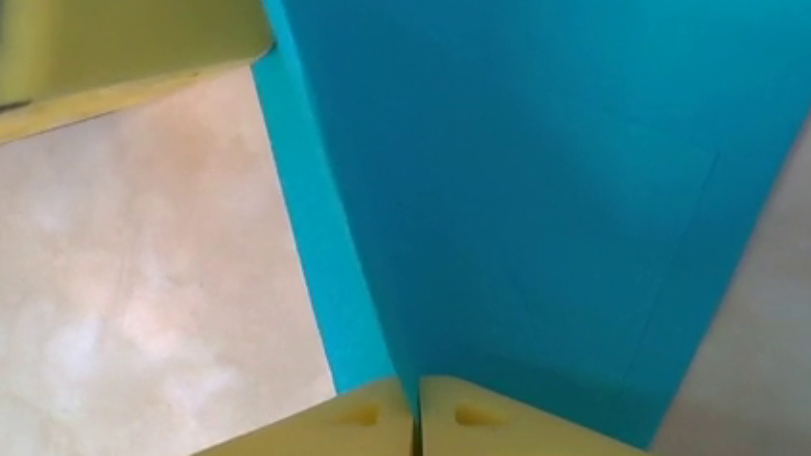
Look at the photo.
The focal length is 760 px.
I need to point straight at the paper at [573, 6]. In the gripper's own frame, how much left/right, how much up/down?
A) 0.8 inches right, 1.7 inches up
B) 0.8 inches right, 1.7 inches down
A) 0.8 inches right, 1.7 inches up
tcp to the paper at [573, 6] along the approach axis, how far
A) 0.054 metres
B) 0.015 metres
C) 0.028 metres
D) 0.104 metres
C) 0.028 metres
